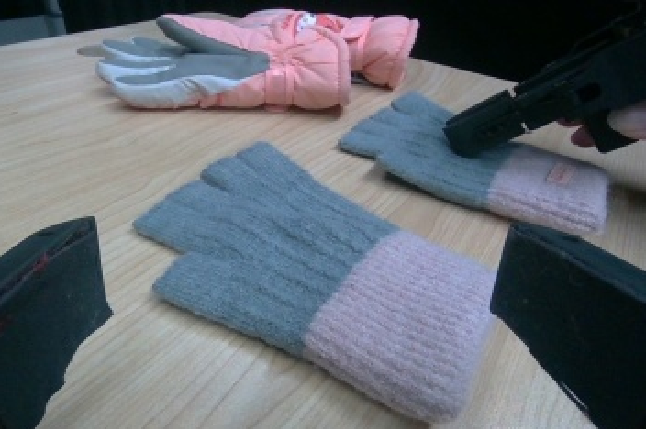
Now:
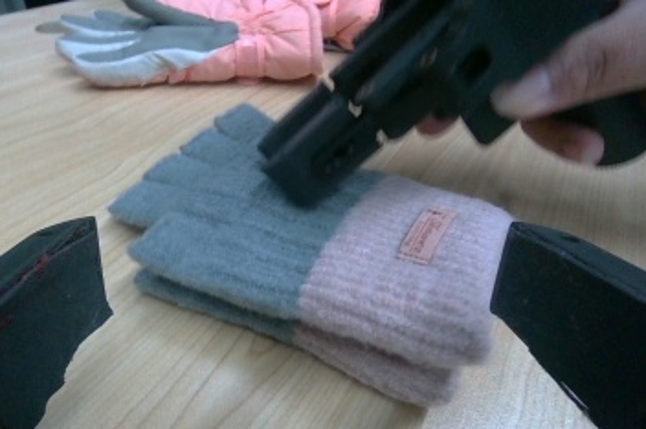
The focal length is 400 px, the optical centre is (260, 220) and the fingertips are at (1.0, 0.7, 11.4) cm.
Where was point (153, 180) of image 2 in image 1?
[175, 202]
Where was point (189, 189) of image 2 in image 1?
[209, 216]
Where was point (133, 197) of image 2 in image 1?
[155, 215]
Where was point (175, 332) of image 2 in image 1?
[196, 346]
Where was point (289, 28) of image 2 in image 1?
[318, 60]
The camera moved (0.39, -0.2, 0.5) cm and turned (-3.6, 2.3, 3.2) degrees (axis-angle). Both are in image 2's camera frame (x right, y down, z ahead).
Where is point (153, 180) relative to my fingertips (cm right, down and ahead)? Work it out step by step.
Same point in image 1: (175, 202)
Lens distortion: small, but the point shifts too little to triangulate reliably
Depth ≈ 18.7 cm
Right of the camera = (x - centre x) * depth / focal length = (153 - 260) * 18.7 / 400 = -5.0 cm
Down from the camera = (y - centre y) * depth / focal length = (180 - 220) * 18.7 / 400 = -1.9 cm
Offset = (right, down, depth) - fingertips = (-5.0, -1.9, 18.7) - (1.0, 0.7, 11.4) = (-6.0, -2.6, 7.3) cm
Would closing now pinch that exact spot? no
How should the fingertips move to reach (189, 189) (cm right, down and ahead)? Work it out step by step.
Same point in image 1: (209, 216)
Lens distortion: small
Without the rotation = (209, 216) rotated by (3.6, -2.3, -3.2) degrees = (192, 194)
Disparity in y = 194 - 189 = 5 px, too small to triangulate
Depth ≈ 17.6 cm
Right of the camera = (x - centre x) * depth / focal length = (189 - 260) * 17.6 / 400 = -3.1 cm
Down from the camera = (y - centre y) * depth / focal length = (189 - 220) * 17.6 / 400 = -1.4 cm
Offset = (right, down, depth) - fingertips = (-3.1, -1.4, 17.6) - (1.0, 0.7, 11.4) = (-4.1, -2.1, 6.2) cm
Would closing now pinch that exact spot? no
